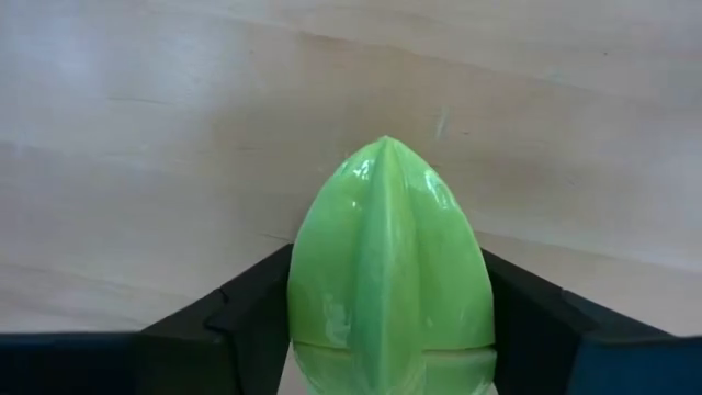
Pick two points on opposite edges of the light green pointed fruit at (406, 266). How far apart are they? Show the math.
Physical size ≈ 4.6 cm
Edge pixels: (292, 266), (484, 266)
Apparent size = 484 - 292 = 192 px
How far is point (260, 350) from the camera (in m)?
0.07
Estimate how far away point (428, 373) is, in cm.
8.1
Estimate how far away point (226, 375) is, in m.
0.06
